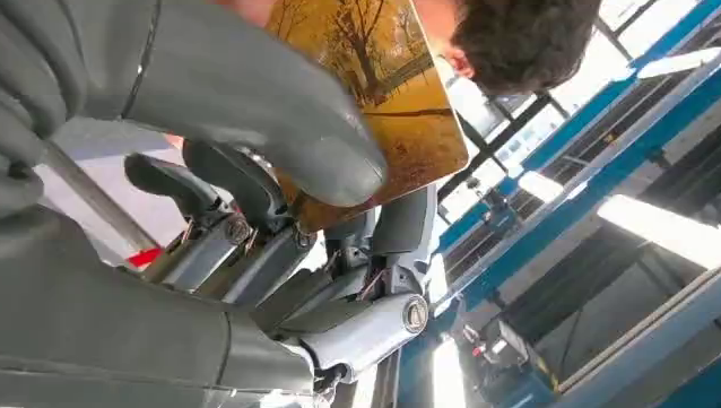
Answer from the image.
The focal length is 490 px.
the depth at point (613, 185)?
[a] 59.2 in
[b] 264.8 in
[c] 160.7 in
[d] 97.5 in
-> [c] 160.7 in
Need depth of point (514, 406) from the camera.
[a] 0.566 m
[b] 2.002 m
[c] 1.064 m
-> [b] 2.002 m
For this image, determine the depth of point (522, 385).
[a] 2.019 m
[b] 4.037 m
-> [a] 2.019 m
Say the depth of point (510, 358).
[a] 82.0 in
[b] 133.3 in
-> [a] 82.0 in
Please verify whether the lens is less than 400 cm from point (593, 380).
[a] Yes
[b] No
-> [a] Yes
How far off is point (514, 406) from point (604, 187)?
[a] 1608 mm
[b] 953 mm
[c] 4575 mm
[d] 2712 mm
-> [d] 2712 mm
